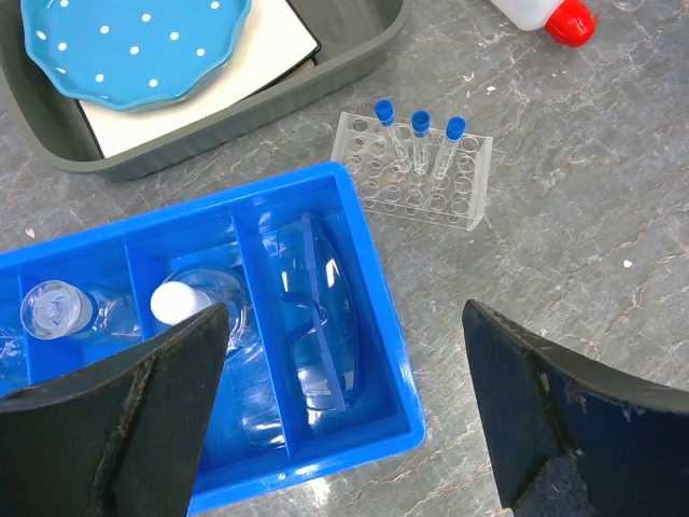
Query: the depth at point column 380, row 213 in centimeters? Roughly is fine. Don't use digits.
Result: Thirty-eight centimetres.
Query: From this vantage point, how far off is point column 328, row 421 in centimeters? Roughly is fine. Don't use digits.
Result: Thirty-four centimetres.
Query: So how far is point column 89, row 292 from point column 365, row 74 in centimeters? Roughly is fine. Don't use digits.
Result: Thirty centimetres.
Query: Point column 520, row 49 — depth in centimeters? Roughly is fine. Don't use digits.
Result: Forty-two centimetres.
